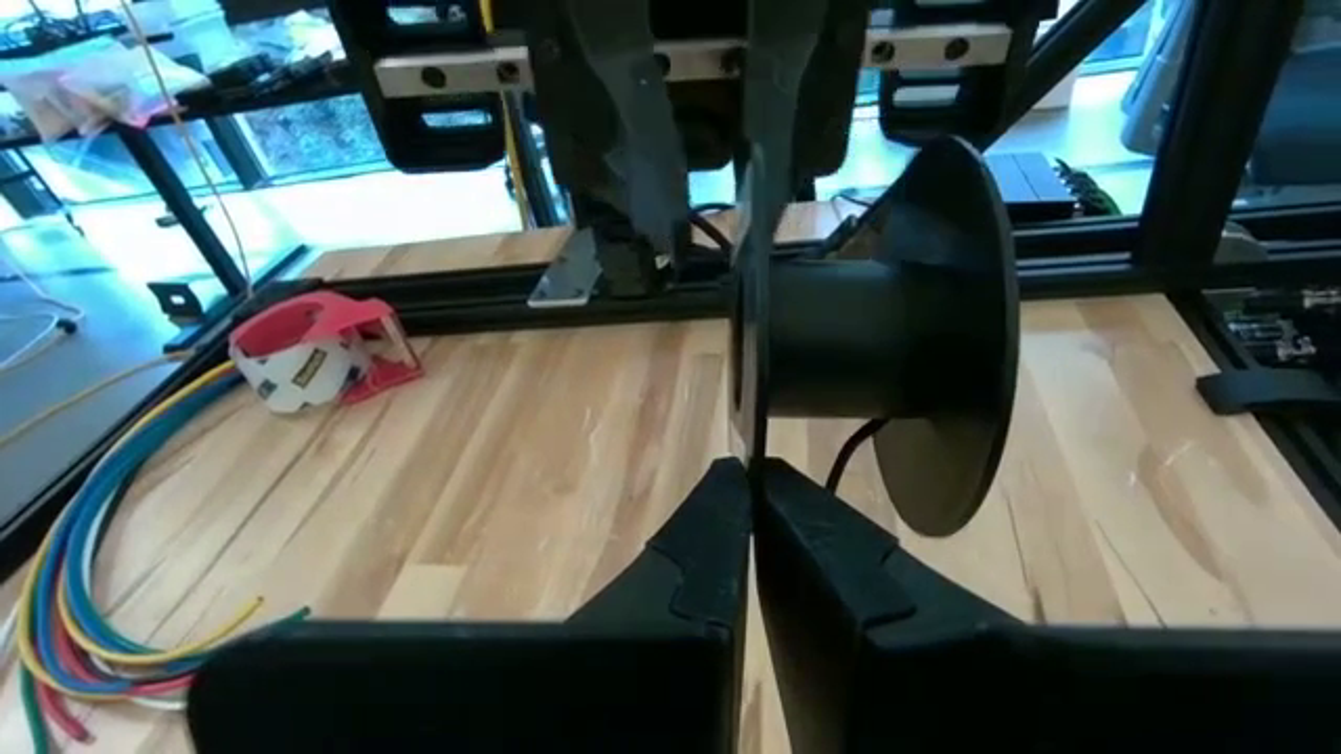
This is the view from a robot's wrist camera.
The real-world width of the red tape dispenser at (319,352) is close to 11.7 cm.
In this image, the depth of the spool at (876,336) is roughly 12.2 cm.
